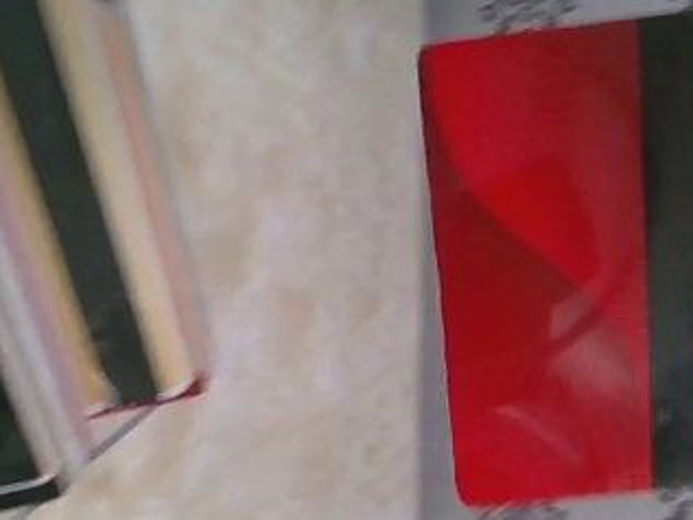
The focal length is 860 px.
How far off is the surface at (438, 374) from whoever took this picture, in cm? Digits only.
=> 69.8
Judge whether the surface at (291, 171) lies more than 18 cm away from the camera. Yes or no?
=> Yes
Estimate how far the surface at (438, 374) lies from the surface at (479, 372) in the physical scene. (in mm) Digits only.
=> 549
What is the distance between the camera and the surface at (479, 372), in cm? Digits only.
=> 15.6
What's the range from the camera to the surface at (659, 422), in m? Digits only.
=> 0.156
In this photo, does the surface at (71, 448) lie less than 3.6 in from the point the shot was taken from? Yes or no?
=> No
